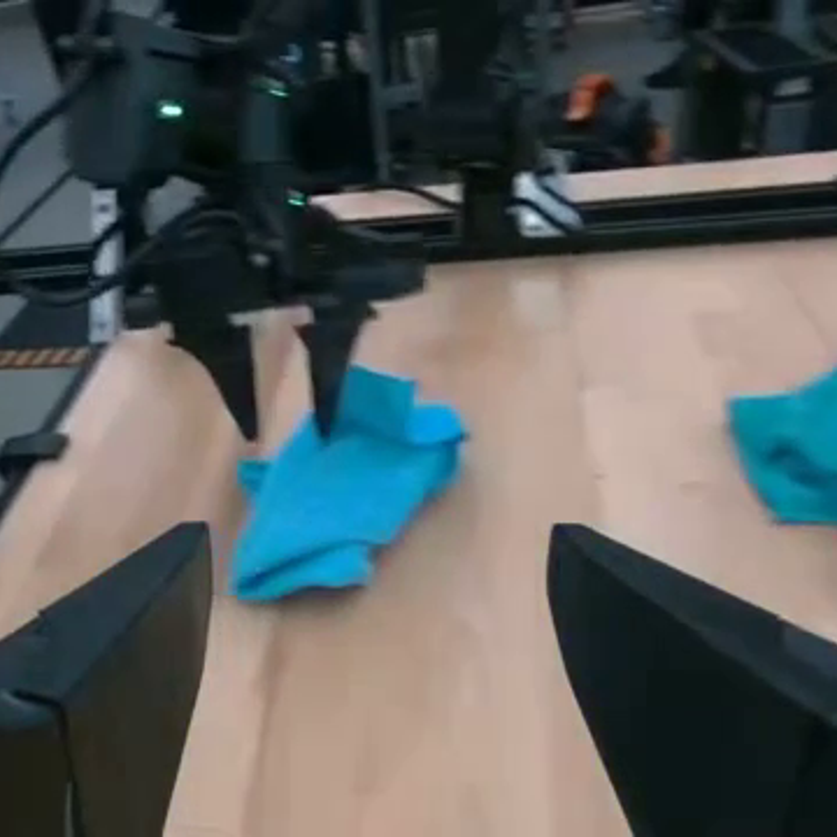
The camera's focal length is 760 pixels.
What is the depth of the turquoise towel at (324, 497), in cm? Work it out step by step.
Real size ≈ 16.9 cm
Edges: (242, 599), (415, 387)
Size in the image = √((415 − 242)² + (599 − 387)²) = 274 px
Depth = focal length × real size / size in the image = 760 × 16.9 / 274 = 46.9 cm
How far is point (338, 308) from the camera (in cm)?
40.7
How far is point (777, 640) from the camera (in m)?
0.072
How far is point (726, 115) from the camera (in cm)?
205.3
